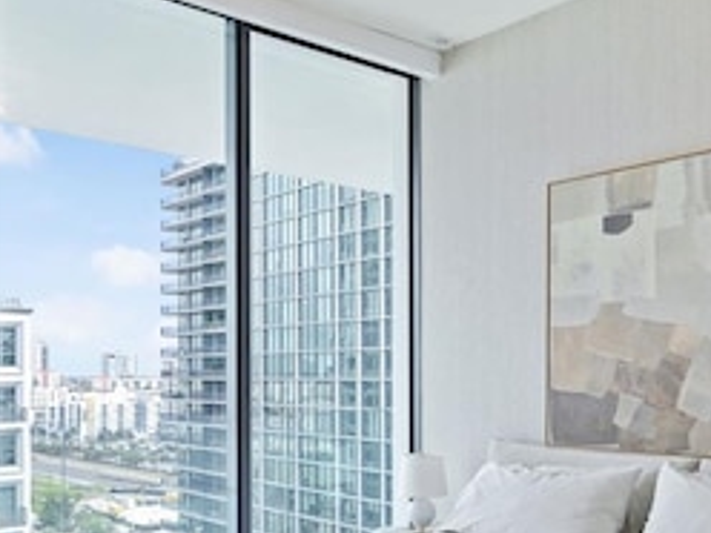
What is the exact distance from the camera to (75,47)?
3387mm

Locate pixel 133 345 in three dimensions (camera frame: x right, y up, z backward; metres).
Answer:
(-0.89, -0.33, -3.41)

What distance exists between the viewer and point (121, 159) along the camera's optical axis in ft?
11.3

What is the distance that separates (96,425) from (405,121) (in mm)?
2180

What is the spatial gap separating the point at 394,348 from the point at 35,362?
1.79m

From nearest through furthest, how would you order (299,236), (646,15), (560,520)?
(560,520), (646,15), (299,236)

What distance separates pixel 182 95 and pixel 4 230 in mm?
976

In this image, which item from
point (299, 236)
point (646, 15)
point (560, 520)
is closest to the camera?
point (560, 520)

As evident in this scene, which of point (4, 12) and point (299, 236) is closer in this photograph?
point (4, 12)

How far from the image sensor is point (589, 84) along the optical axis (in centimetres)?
351

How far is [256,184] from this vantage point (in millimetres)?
3785

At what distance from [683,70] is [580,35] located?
21.6 inches

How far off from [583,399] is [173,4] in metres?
2.30

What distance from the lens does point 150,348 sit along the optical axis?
11.3 feet

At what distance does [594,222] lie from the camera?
11.1ft

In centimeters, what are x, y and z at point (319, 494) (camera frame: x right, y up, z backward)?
(-17, -110, -391)

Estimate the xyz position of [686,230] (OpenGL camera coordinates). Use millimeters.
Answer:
(1207, 120, -3040)

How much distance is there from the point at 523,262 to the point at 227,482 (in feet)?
5.28

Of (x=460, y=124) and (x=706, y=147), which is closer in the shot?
(x=706, y=147)

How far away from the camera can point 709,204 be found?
2.98m

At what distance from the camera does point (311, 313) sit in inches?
156

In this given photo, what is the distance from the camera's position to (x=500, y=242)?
12.6 feet

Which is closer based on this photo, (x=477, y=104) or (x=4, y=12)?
(x=4, y=12)
